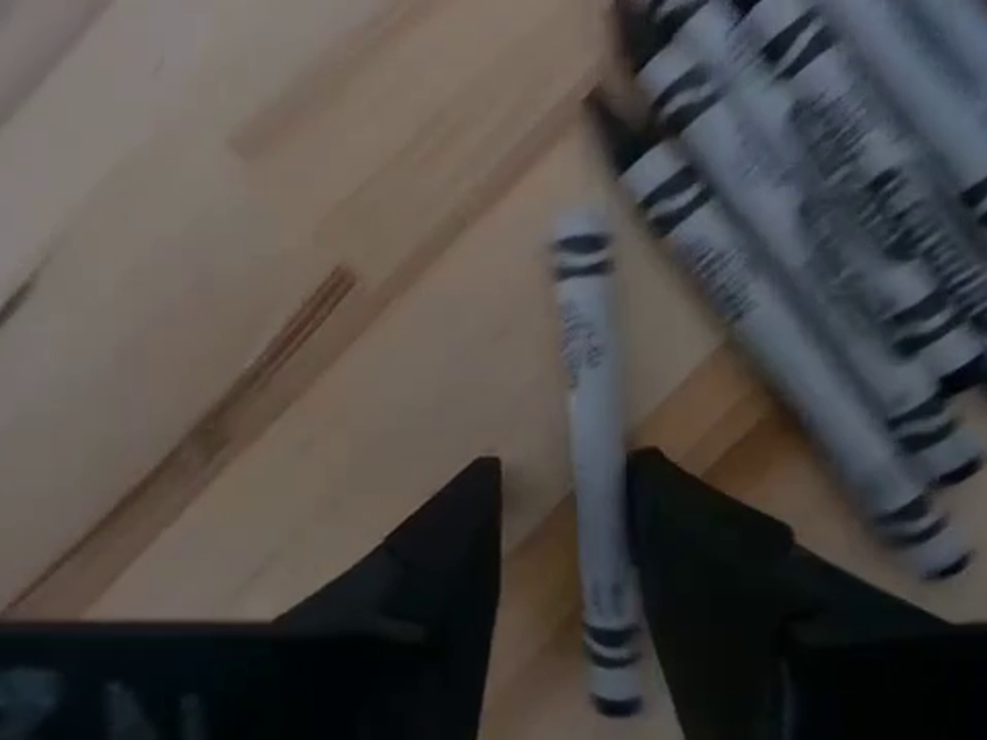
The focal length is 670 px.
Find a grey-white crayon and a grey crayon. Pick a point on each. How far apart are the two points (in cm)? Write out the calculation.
Grey-white crayon: pixel (582, 240), depth ≈ 10.6 cm
Grey crayon: pixel (691, 225), depth ≈ 10.2 cm
Gap in the image plane ≈ 1.6 cm
Depth gap = 10.6 - 10.2 = 0.4 cm
Total distance = √(gap in the image plane² + depth gap²) = √(1.6² + 0.4²) = 1.6 cm
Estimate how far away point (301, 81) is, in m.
0.109
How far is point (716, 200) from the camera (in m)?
0.102
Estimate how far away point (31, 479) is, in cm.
11.6
